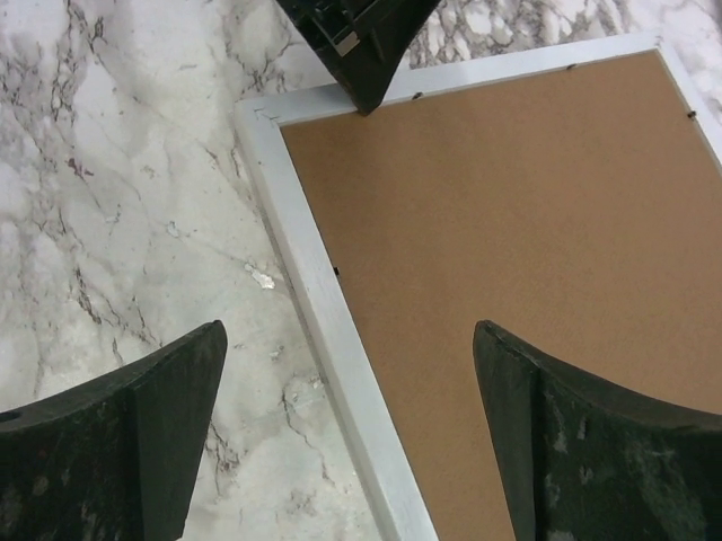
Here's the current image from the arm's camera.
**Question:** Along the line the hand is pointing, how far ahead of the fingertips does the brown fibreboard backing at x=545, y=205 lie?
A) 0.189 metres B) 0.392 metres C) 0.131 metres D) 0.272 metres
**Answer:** C) 0.131 metres

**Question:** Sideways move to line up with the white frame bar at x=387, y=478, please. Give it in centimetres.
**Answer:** right by 1.7 centimetres

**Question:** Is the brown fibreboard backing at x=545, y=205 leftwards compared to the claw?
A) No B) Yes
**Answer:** A) No

